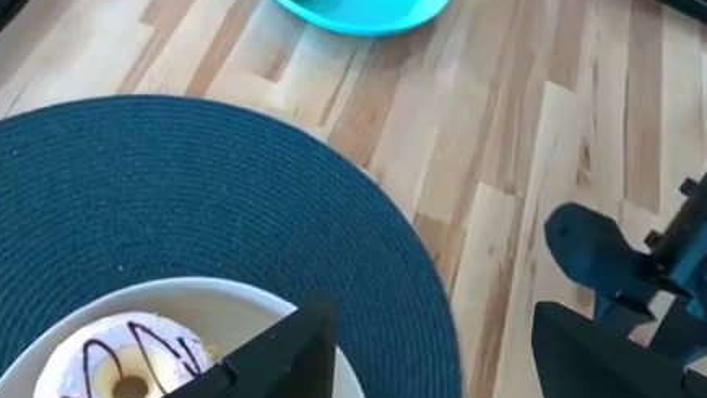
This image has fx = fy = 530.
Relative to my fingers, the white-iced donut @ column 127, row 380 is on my left.
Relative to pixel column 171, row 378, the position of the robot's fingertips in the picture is higher.
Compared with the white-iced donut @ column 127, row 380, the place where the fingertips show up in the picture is higher.
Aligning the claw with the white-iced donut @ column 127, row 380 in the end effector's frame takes 15.3 cm to the left and 11.0 cm down.
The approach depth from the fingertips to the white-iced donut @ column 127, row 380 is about 13.5 cm.
